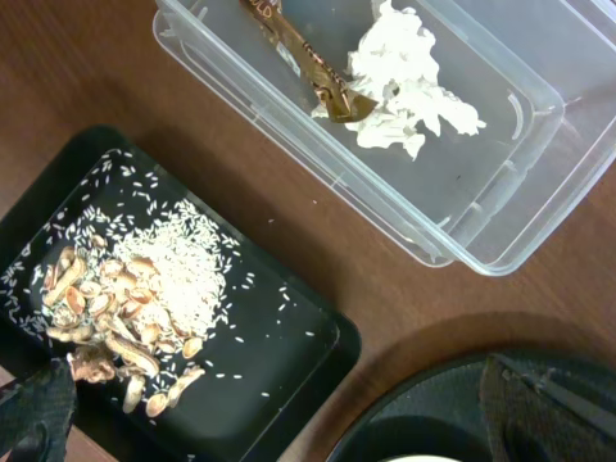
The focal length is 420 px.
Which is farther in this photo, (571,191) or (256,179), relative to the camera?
(256,179)

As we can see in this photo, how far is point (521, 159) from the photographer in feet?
1.20

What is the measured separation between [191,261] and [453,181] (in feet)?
0.75

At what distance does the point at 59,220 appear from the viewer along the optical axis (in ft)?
1.08

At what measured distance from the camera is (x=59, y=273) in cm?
32.2

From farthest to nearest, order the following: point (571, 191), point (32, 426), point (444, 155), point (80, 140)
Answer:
point (444, 155)
point (80, 140)
point (571, 191)
point (32, 426)

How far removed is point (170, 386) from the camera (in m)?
0.33

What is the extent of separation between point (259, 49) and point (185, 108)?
0.263 feet

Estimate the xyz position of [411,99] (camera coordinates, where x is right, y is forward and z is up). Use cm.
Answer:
(8.1, 33.3, 10.3)

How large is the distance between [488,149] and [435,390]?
0.21 meters

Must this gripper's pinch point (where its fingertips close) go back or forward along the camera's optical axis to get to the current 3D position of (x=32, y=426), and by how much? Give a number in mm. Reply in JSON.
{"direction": "back", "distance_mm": 19}

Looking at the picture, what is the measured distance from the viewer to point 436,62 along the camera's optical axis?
36.3 centimetres

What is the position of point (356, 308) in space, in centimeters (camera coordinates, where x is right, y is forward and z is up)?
(4.0, 35.5, -6.6)

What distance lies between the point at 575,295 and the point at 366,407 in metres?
0.21

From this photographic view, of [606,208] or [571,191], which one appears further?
[606,208]

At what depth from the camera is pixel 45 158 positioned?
1.093ft

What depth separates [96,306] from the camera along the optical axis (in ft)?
1.07

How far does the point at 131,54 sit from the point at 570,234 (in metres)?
0.41

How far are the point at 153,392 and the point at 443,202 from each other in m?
0.29

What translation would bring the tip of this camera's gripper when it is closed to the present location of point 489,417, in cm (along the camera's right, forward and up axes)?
(4.7, 0.0, -0.7)

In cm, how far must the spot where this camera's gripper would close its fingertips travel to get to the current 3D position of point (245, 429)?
28.1

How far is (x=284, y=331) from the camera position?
345mm

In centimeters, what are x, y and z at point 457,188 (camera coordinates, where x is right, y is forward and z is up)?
(12.6, 36.2, 3.6)

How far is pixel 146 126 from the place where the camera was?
1.121 feet

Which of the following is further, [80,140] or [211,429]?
[211,429]

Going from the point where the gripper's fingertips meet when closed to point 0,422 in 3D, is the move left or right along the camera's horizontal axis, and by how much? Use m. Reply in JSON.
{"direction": "left", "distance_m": 0.045}

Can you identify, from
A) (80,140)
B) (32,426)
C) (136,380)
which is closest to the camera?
(32,426)
